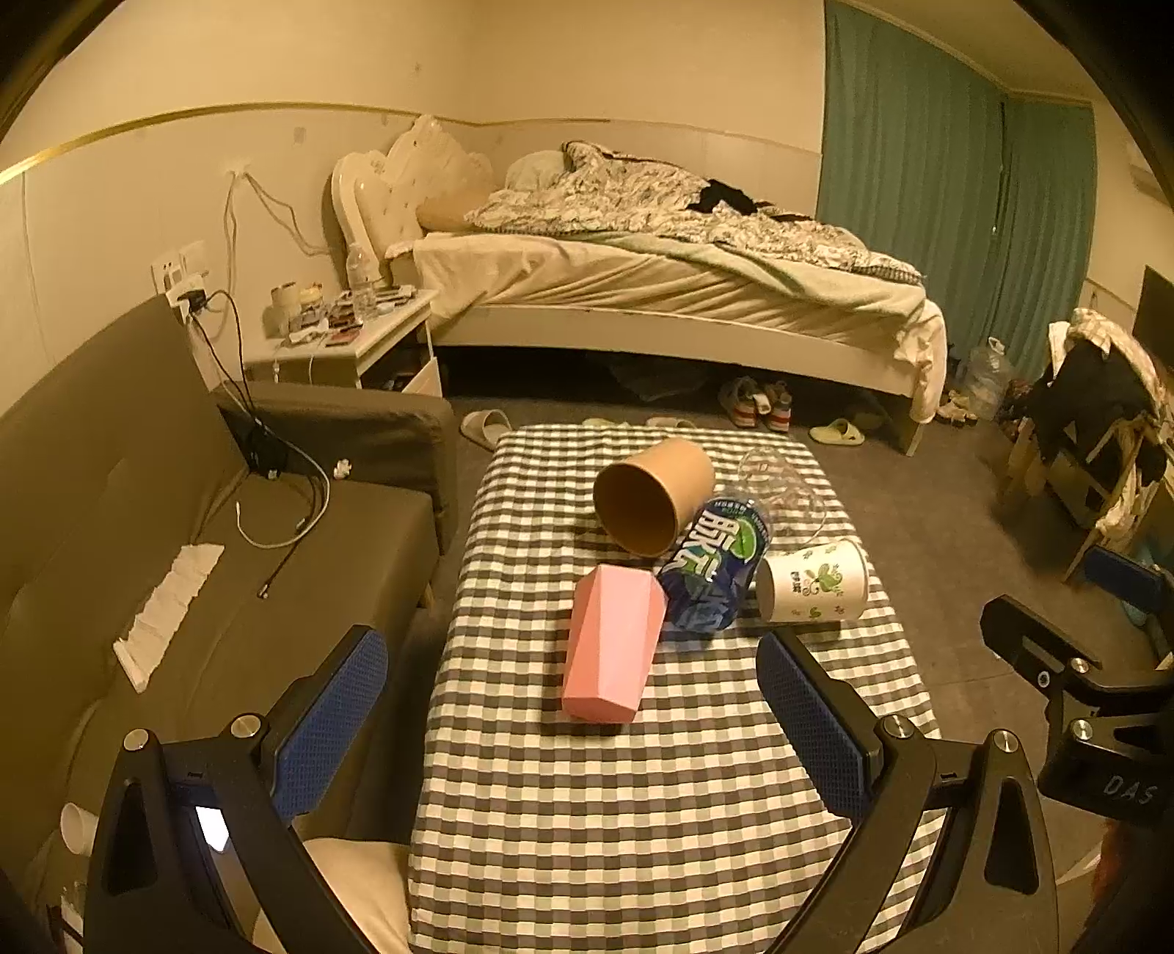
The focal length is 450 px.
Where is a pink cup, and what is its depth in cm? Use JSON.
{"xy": [608, 646], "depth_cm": 27.3}
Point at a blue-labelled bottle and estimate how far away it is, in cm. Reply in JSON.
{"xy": [715, 562], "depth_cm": 30.7}
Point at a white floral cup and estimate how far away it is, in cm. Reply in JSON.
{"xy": [811, 583], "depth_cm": 30.5}
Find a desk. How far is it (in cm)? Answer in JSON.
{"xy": [645, 844], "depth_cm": 21.9}
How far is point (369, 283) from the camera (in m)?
0.951
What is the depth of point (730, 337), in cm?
128.9
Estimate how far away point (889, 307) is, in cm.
106.6
